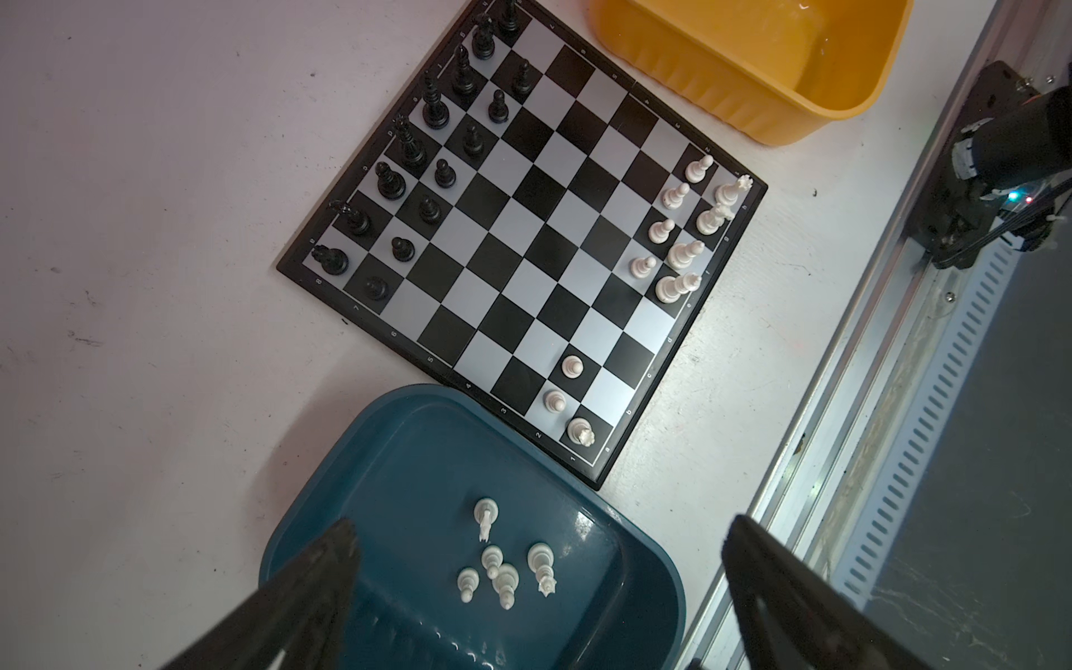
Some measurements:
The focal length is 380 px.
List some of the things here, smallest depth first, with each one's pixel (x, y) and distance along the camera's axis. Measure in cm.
- black chess piece: [333, 261]; 26.6 cm
- black chess piece: [391, 185]; 27.4 cm
- white chess piece: [486, 510]; 27.5 cm
- white chess piece: [506, 582]; 27.5 cm
- white chess piece: [468, 579]; 27.8 cm
- black chess piece: [445, 176]; 28.0 cm
- black chess piece: [435, 113]; 28.0 cm
- white chess piece: [492, 556]; 28.1 cm
- white chess piece: [579, 431]; 28.2 cm
- white chess piece: [540, 556]; 28.3 cm
- black chess piece: [483, 44]; 29.1 cm
- black chess piece: [498, 110]; 29.1 cm
- chessboard: [528, 226]; 29.4 cm
- white chess piece: [640, 267]; 29.5 cm
- white chess piece: [668, 289]; 29.5 cm
- white chess piece: [680, 255]; 29.8 cm
- white chess piece: [659, 231]; 29.9 cm
- white chess piece: [671, 199]; 30.3 cm
- white chess piece: [695, 171]; 30.9 cm
- yellow plastic bin: [777, 72]; 34.5 cm

